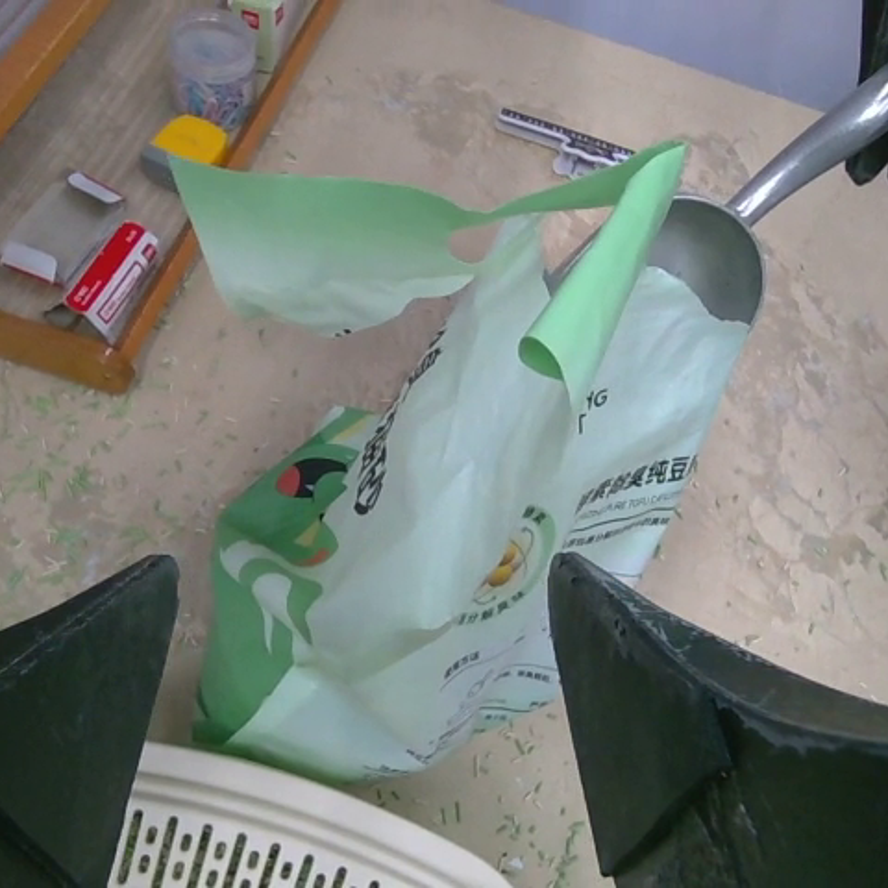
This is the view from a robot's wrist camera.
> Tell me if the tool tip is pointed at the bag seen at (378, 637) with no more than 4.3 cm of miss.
no
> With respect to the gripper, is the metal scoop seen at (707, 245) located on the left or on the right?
right
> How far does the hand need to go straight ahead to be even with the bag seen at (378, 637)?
approximately 3.0 cm
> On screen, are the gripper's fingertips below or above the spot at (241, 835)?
above
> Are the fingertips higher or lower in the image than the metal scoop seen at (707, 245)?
lower
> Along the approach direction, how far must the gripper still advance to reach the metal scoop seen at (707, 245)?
approximately 17.3 cm
